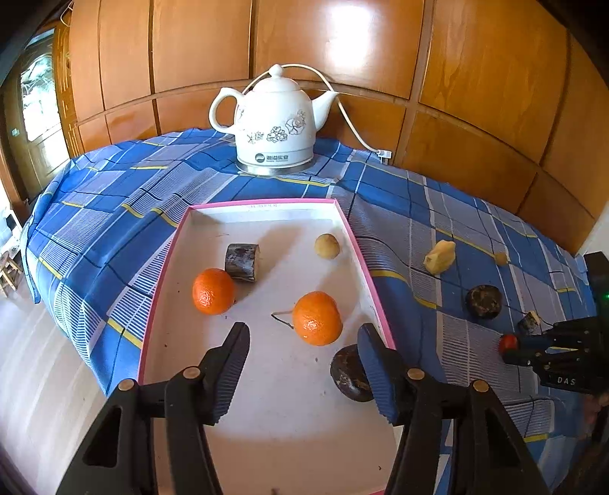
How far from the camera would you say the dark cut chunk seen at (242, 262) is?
20.0 cm
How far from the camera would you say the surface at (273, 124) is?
32.0 cm
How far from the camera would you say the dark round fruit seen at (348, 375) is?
14.4 cm
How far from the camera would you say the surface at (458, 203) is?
39.4 cm
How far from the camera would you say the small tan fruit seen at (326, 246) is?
23.7 cm
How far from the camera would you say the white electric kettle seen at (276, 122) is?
31.9 cm
